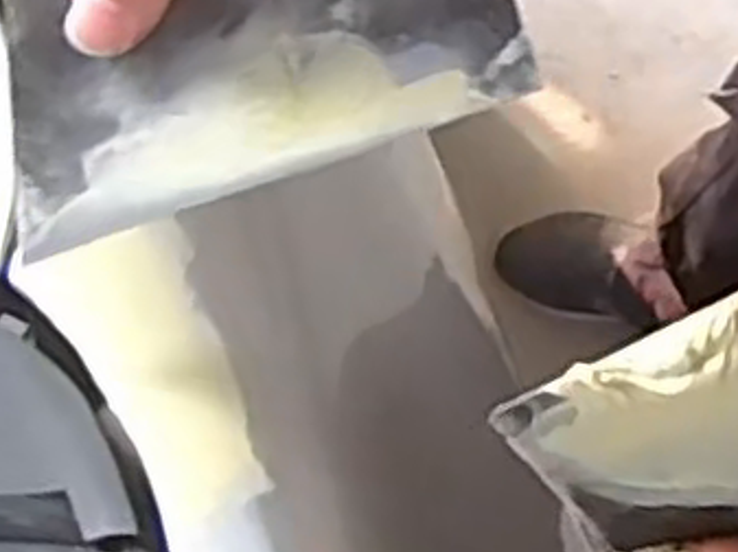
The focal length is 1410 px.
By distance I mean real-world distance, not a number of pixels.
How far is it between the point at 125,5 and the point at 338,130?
58 mm

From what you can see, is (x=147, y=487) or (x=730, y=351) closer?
(x=730, y=351)

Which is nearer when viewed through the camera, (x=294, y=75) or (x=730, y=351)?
(x=730, y=351)

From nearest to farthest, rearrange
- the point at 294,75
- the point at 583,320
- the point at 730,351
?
the point at 730,351 < the point at 294,75 < the point at 583,320

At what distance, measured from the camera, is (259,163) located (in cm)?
33.6

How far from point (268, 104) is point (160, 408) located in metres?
0.09

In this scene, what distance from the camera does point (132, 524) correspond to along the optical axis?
0.36m

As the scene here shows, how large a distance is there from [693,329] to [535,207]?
1096mm

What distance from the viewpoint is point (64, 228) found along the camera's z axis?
13.83 inches

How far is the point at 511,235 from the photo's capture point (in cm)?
132.3

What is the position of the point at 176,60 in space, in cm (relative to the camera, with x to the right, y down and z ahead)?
(-4.7, -5.2, 33.9)

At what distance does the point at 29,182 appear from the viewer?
1.159 feet

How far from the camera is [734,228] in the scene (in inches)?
32.41

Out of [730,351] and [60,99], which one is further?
[60,99]

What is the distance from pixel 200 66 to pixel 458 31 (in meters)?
0.06

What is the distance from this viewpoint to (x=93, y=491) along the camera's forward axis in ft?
1.20

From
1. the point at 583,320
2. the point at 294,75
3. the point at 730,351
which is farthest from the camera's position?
the point at 583,320

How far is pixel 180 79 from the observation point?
340mm

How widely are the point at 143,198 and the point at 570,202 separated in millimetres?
1019

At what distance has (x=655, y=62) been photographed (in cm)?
141.7

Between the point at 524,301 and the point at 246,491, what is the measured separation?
3.152 ft

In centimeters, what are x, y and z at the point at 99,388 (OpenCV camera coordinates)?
(-7.0, 2.9, 37.4)

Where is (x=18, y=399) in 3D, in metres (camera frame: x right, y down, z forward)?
(-0.092, 0.032, 0.378)
